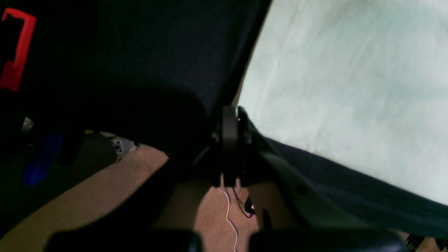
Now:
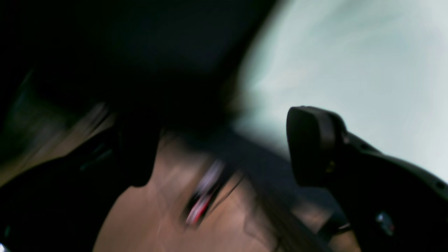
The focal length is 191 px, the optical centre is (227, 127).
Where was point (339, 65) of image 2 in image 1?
[405, 42]
